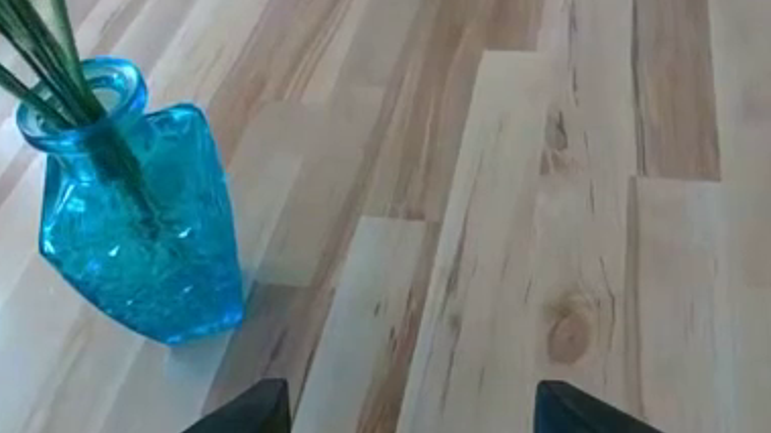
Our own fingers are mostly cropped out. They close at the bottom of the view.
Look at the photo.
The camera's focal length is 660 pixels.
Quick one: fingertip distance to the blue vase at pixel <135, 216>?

About 0.18 m.

